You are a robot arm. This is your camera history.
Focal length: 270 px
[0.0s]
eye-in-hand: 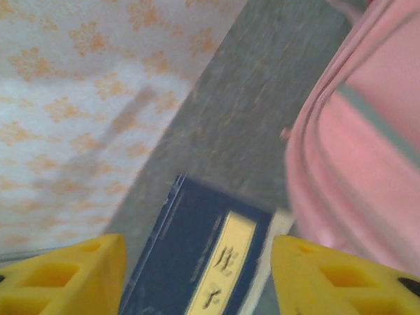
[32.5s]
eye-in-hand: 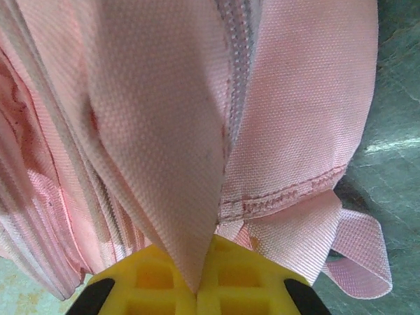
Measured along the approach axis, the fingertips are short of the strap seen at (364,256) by 0.031 m.
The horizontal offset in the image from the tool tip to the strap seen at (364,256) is 0.084 m right.
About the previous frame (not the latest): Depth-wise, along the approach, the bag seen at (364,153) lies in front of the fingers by 0.120 m.
